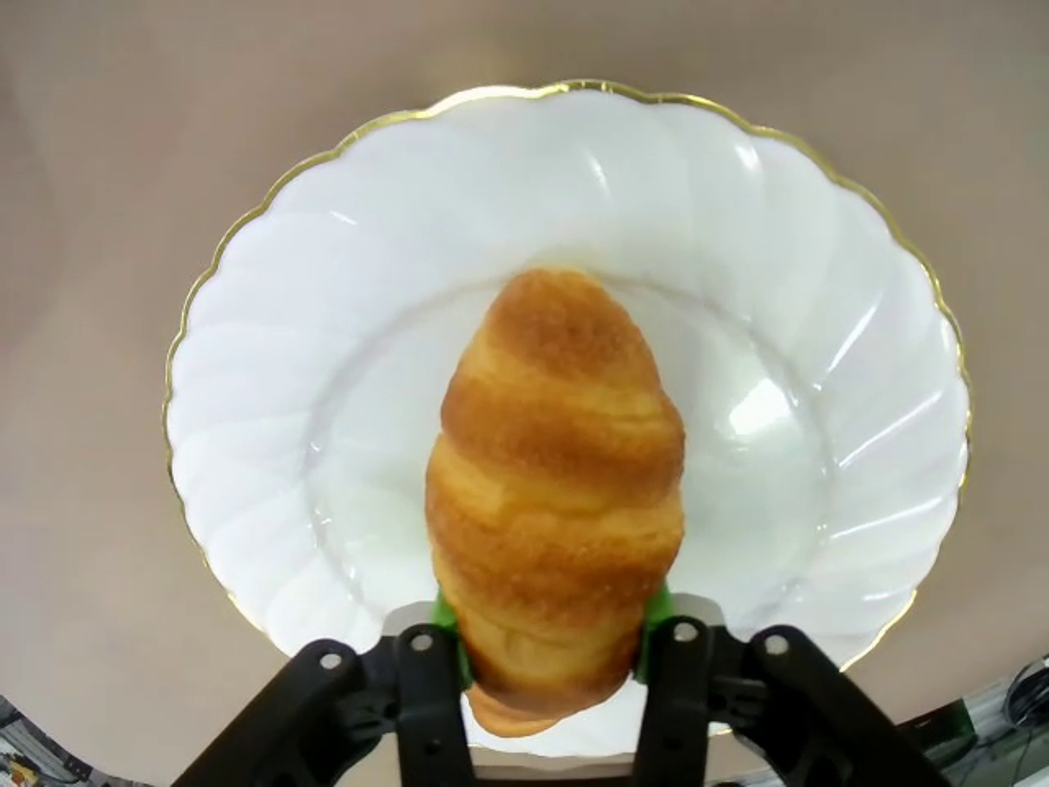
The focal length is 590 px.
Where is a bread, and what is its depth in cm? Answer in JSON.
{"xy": [559, 454], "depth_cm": 9.7}
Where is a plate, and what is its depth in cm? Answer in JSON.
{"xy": [799, 327], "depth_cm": 11.4}
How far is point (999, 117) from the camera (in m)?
0.09
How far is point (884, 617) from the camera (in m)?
0.15
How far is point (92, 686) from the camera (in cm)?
27.4
